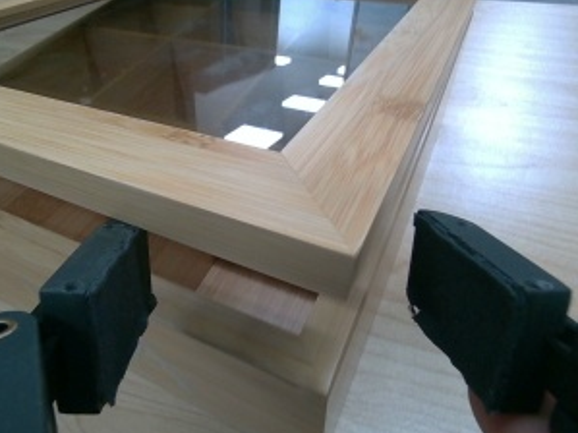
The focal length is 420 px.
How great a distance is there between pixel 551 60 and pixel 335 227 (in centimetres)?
35.4

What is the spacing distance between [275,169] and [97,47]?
0.199 meters

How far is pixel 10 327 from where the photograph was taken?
58mm

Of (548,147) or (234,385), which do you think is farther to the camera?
(548,147)

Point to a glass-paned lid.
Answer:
(244,165)

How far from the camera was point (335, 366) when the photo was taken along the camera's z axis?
0.087 meters

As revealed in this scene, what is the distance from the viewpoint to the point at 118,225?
84 mm

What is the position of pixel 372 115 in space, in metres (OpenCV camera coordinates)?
(0.020, -0.025, 0.104)

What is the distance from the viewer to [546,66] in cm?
33.8

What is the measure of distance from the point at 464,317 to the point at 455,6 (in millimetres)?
184

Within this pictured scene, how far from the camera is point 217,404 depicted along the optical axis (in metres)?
0.140

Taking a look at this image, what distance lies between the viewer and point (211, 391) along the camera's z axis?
0.414 feet

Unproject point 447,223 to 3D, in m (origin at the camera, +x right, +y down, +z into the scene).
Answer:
(0.033, 0.001, 0.092)

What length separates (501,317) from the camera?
0.236 feet

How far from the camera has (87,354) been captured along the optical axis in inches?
2.52

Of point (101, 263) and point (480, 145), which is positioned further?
point (480, 145)

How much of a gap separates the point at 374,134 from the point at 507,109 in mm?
246

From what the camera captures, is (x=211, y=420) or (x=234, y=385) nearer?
(x=234, y=385)
